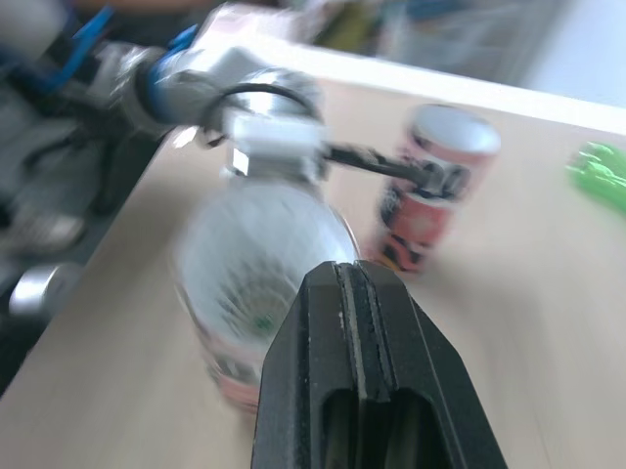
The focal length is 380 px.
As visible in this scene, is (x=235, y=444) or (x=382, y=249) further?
(x=382, y=249)

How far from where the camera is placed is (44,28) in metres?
0.285

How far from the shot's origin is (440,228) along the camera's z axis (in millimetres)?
299

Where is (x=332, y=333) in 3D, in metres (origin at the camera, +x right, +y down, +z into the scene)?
(0.003, 0.016, 0.063)

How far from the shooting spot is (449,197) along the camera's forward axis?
0.905 ft

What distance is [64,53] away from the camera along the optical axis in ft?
0.988

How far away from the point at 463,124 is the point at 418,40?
2.980 ft

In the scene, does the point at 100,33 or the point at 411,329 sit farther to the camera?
the point at 100,33

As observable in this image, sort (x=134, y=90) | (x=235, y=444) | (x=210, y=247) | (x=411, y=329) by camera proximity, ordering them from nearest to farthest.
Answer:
(x=411, y=329)
(x=210, y=247)
(x=235, y=444)
(x=134, y=90)

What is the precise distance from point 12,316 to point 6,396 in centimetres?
11.8

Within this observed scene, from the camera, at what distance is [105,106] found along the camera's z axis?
1.075ft

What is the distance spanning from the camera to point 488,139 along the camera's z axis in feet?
0.896

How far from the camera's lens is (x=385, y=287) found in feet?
0.246

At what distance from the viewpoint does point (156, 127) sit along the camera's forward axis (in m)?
0.334

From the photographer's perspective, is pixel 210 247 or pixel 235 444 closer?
pixel 210 247

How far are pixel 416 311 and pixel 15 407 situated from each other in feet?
0.959

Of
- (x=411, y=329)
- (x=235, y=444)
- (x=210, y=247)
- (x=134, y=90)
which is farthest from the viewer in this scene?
(x=134, y=90)

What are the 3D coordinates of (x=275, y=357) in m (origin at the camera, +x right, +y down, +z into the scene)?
(-0.007, 0.020, 0.064)

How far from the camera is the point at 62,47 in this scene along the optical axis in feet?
0.981

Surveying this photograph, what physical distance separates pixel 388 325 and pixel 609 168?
0.535 meters

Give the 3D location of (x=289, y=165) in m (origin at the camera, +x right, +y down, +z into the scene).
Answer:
(-0.013, -0.035, 0.187)

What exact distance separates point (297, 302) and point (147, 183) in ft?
1.221
